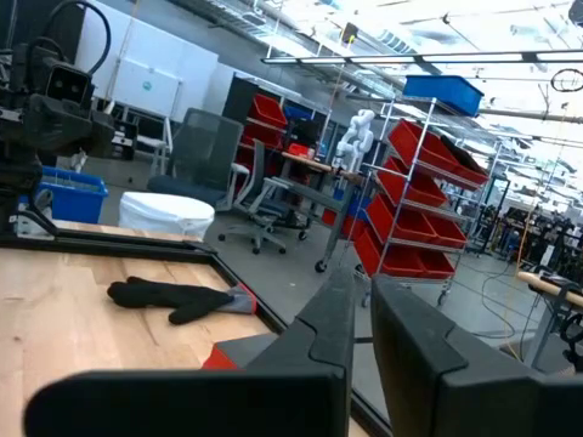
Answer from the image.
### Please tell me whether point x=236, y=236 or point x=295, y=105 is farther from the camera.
point x=295, y=105

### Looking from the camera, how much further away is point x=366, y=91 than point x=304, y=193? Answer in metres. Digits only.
1.38

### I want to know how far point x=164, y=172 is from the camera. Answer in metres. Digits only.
3.29

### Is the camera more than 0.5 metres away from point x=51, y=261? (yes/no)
yes

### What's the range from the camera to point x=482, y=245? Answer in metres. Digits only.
5.37

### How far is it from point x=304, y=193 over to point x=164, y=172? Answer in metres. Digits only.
1.29

